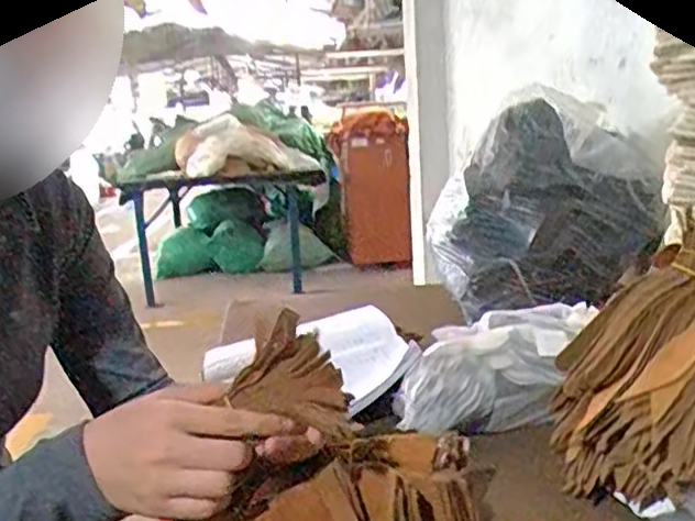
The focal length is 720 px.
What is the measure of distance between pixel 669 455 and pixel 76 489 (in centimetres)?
41.1

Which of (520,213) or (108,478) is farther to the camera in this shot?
(520,213)

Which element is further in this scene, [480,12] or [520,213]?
[480,12]

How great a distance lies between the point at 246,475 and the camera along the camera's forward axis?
1.594 ft

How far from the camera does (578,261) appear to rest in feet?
3.726

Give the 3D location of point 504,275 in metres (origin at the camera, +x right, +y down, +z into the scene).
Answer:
(0.236, 0.022, 1.084)

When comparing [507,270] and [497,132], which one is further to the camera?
[497,132]

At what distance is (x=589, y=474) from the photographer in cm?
58.4

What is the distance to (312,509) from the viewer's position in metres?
0.509

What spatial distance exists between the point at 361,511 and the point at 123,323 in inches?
15.40

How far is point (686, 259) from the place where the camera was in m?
0.598

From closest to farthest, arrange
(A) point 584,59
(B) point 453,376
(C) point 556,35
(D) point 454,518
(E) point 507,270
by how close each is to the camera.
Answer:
(D) point 454,518 → (B) point 453,376 → (E) point 507,270 → (A) point 584,59 → (C) point 556,35

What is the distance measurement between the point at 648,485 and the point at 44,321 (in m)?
0.527

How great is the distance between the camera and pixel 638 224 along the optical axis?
115.9cm

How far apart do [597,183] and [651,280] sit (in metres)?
0.557

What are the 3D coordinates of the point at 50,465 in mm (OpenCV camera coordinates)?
(-199, 137, 481)

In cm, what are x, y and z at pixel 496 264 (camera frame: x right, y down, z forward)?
(22.5, 0.6, 108.7)

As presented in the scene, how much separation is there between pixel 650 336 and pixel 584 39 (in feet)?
3.502

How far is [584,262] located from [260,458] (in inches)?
31.43

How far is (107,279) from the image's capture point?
70.1 cm

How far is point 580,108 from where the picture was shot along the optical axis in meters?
1.171

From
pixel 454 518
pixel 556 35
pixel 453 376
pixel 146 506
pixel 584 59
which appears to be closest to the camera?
pixel 146 506

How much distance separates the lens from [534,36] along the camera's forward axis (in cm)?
183.2
